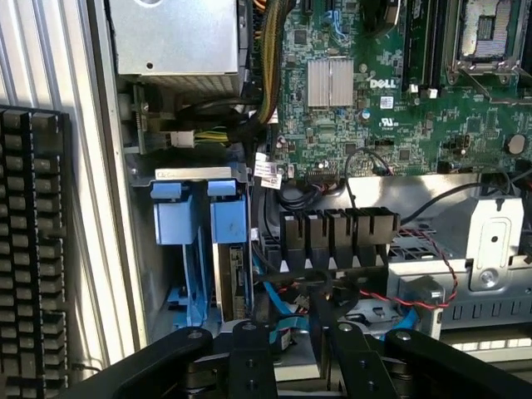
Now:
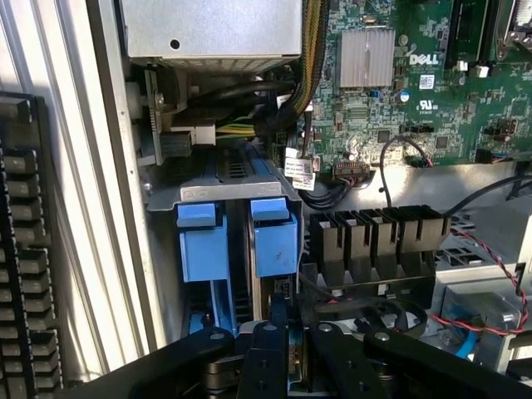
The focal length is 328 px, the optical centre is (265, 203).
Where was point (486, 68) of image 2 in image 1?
[435, 90]
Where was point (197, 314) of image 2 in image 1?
[176, 288]
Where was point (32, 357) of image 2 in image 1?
[43, 336]
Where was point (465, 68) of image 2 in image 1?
[415, 90]
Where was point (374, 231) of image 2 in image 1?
[330, 224]
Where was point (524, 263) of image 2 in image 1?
[472, 259]
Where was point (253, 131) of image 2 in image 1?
[226, 137]
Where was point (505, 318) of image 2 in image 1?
[433, 295]
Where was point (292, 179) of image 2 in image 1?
[261, 179]
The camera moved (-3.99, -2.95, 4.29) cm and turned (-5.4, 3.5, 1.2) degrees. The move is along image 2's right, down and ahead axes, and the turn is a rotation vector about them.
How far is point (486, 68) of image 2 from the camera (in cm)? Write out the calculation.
In image 1: (435, 90)
Lens distortion: small
With the camera's turn undone = (435, 90) rotated by (5.4, -3.5, -1.2) degrees = (413, 55)
Shift in x = 413 - 486 = -73 px
Pixels from centre = 413 - 265 = 148 px
Depth = (focal length * move right - pixels from centre * move ahead) / shift = (328 * (-3.99) - 148 * 4.29) / (-73) = (-1308.72 - 634.92) / (-73) = -1943.64 / (-73) = 26.6 cm
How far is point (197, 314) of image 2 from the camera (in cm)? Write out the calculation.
In image 1: (176, 288)
Lens distortion: small
With the camera's turn undone = (176, 288) rotated by (5.4, -3.5, -1.2) degrees = (158, 259)
Shift in y = 259 - 314 = -55 px
Pixels from centre = 259 - 203 = 56 px
Depth = (focal length * move down - pixels from centre * move ahead) / shift = (328 * (-2.95) - 56 * 4.29) / (-55) = (-967.6 - 240.24) / (-55) = -1207.84 / (-55) = 22.0 cm
